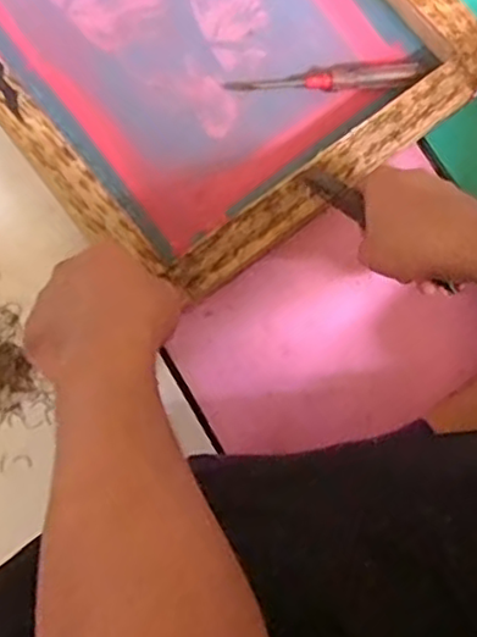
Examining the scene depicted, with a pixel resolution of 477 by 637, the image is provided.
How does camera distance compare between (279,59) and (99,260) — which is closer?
(99,260)

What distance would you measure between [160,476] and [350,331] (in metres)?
0.273

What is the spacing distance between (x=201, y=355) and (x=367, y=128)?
0.228 meters

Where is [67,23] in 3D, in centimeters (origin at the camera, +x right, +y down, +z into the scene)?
(-14.8, -25.6, 62.8)

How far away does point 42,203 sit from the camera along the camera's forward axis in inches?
24.08

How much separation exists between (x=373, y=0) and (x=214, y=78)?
0.162 meters

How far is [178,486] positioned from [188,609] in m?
0.064

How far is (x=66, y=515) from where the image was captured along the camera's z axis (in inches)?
14.49

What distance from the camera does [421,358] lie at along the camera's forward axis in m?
0.611

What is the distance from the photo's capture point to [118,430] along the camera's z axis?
1.307 feet

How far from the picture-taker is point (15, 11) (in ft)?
2.057

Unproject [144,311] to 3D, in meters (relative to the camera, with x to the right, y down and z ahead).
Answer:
(-0.057, -0.006, 0.467)

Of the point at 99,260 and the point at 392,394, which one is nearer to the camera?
the point at 99,260

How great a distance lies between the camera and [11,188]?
61.6cm

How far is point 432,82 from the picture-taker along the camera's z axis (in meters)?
0.593

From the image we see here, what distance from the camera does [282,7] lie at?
641mm

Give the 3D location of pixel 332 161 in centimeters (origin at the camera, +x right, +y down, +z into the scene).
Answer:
(7.6, -12.7, 58.8)

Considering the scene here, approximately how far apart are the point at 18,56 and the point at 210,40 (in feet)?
0.536

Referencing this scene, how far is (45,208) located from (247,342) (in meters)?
0.196

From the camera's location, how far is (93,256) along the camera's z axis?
503 mm

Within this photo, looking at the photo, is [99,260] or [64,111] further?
[64,111]
